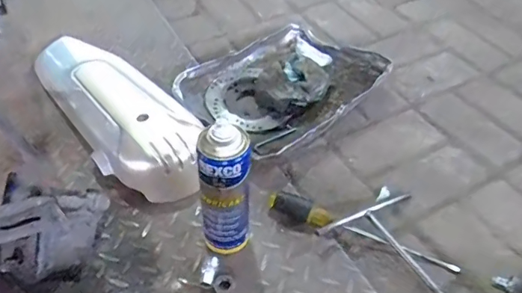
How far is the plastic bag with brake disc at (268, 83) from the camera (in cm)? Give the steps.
Edge pixels: (204, 123), (372, 51)
Physical span ≈ 36.1 cm
Span in the image = √((372 − 204)² + (123 − 51)²) = 183 px
Focal length ≈ 450 px
Distance = focal length × physical span ÷ span in the image = 450 × 36.1 ÷ 183 = 88.8 cm
